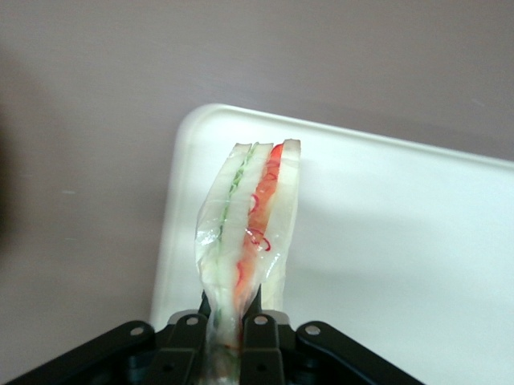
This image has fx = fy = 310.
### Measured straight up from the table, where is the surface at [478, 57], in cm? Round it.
~0cm

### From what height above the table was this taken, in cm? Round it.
~28cm

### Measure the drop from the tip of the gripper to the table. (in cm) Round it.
~12cm

